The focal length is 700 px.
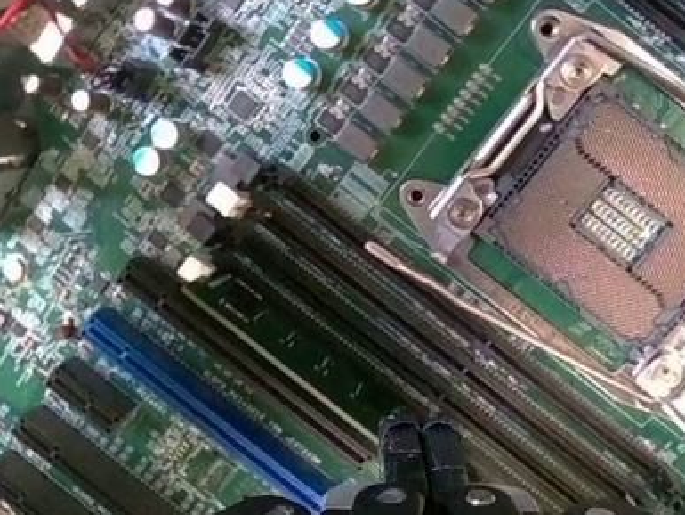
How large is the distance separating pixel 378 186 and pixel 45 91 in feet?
0.324

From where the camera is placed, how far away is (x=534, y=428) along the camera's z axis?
0.195m

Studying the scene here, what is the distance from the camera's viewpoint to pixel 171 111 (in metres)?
0.200

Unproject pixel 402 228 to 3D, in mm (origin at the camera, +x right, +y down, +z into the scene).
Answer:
(17, -8, 195)

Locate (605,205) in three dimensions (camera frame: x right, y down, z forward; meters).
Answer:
(0.070, -0.014, 0.184)

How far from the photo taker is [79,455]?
0.715ft

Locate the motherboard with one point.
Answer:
[331,147]

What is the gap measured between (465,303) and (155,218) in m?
0.094

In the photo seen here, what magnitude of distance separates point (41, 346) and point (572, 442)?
0.162 m

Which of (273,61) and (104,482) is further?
(104,482)

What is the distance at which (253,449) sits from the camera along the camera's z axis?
203 millimetres

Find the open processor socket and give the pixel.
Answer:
(621, 221)

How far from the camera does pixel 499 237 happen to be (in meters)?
0.188

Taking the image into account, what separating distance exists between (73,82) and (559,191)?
0.140m

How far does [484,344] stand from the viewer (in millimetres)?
192

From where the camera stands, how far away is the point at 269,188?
18.5 cm

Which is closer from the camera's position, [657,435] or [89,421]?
[657,435]

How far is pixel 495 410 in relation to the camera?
7.83 inches

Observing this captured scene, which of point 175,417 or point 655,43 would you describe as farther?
point 175,417
